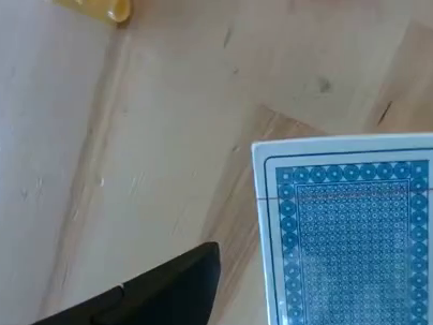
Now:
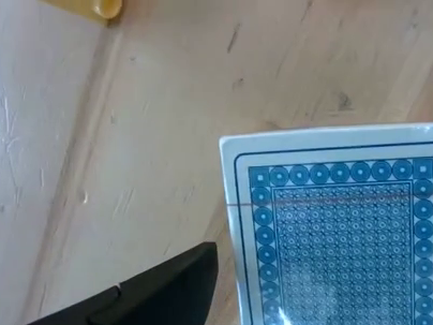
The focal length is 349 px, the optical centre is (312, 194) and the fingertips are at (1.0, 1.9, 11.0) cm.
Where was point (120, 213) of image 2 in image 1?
[135, 193]
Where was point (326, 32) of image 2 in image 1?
[307, 27]
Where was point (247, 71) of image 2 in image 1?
[241, 64]
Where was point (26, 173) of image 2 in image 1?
[46, 162]
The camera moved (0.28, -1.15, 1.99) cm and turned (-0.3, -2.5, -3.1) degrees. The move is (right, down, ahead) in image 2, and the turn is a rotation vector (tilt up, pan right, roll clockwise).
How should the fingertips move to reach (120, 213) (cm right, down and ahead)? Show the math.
Same point in image 1: (135, 193)
Lens distortion: small
Without the rotation = (135, 193) rotated by (0.3, 2.5, 3.1) degrees = (154, 182)
Disparity in x = 154 − 120 = 34 px
Pixels from centre = 154 − 312 = -158 px
Depth = (focal length × move right − pixels from centre × move ahead) ÷ disparity = (349 × 0.28 − (-158) × 1.99) ÷ 34 = (97.72 − (-314.42)) ÷ 34 = 412.14 ÷ 34 = 12.1 cm
Right of the camera = (x − centre x) × depth ÷ focal length = (120 − 312) × 12.1 ÷ 349 = -6.7 cm
Down from the camera = (y − centre y) × depth ÷ focal length = (213 − 194) × 12.1 ÷ 349 = 0.7 cm
Offset = (right, down, depth) − fingertips = (-6.7, 0.7, 12.1) − (1.0, 1.9, 11.0) = (-7.7, -1.2, 1.1) cm
Between the fingers? no
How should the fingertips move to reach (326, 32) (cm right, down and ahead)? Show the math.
Same point in image 1: (307, 27)
Lens distortion: small
Without the rotation = (307, 27) rotated by (0.3, 2.5, 3.1) degrees = (331, 25)
Disparity in y = 25 − 32 = -7 px, too small to triangulate
Estimated depth ≈ 10.6 cm
Right of the camera = (x − centre x) × depth ÷ focal length = (326 − 312) × 10.6 ÷ 349 = 0.4 cm
Down from the camera = (y − centre y) × depth ÷ focal length = (32 − 194) × 10.6 ÷ 349 = -4.9 cm
Offset = (right, down, depth) − fingertips = (0.4, -4.9, 10.6) − (1.0, 1.9, 11.0) = (-0.6, -6.8, -0.4) cm
Between the fingers? no
